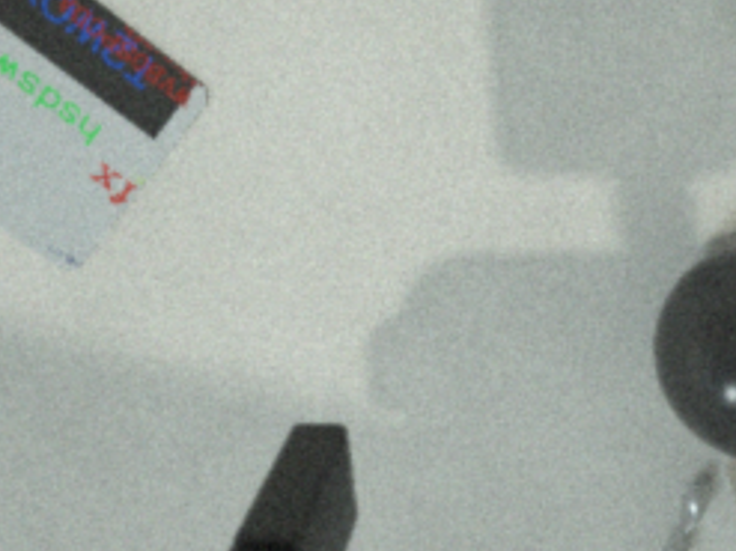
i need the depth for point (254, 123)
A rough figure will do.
Around 0.18 metres.
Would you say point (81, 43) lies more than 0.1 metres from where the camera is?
Yes.
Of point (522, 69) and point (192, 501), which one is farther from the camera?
My answer is point (192, 501).
